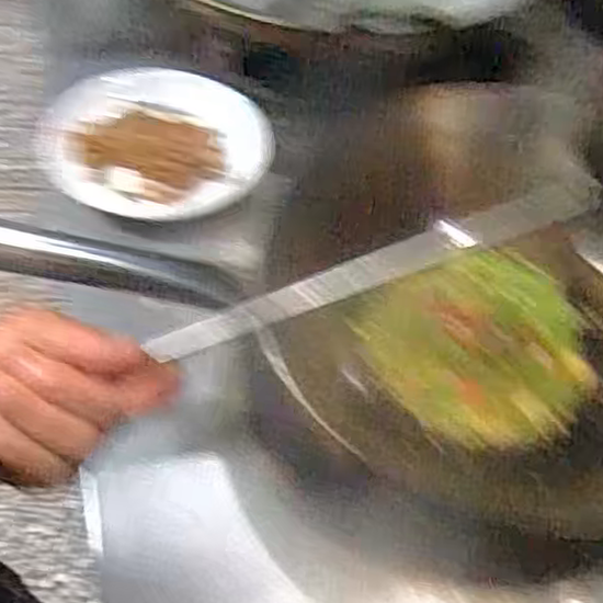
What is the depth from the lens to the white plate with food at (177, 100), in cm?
69.5
